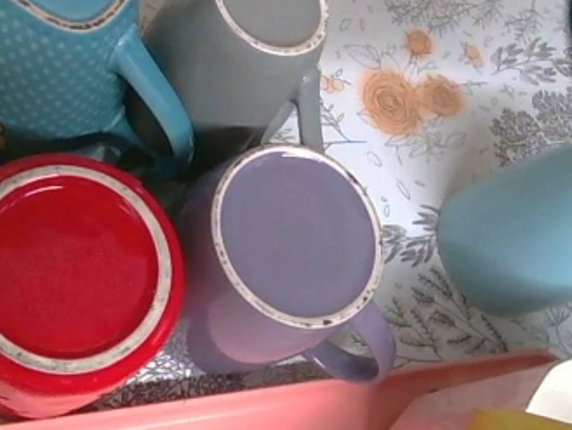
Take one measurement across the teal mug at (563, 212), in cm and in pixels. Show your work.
True size: about 7.9 cm
Opposite edges: (562, 147), (565, 302)
Size in pixels = sqrt((565 - 562)^2 + (302 - 147)^2) = 155 px
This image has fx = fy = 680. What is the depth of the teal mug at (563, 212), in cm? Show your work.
Distance from the camera = focal length * true size / size in pixels = 680 * 7.9 / 155 = 34.7 cm
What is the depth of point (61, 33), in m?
0.231
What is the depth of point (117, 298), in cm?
22.3
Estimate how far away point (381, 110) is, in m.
0.411
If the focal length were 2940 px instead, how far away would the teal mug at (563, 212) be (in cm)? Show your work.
Distance from the camera = focal length * true size / size in pixels = 2940 * 7.9 / 155 = 149.8 cm
